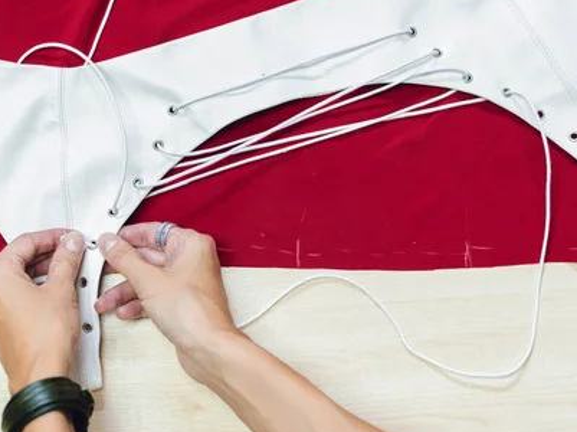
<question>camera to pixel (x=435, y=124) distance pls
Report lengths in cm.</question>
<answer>roughly 109 cm</answer>
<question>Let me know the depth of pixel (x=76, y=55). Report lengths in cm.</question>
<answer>roughly 109 cm</answer>
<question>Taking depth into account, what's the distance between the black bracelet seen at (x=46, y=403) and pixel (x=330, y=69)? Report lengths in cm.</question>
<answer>roughly 40 cm</answer>
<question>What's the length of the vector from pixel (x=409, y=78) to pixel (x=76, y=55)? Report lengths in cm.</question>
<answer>roughly 31 cm</answer>
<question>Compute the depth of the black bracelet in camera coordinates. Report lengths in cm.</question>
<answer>roughly 95 cm</answer>
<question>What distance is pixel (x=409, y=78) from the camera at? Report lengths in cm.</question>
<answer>roughly 108 cm</answer>
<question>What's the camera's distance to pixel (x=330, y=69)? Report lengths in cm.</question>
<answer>roughly 108 cm</answer>
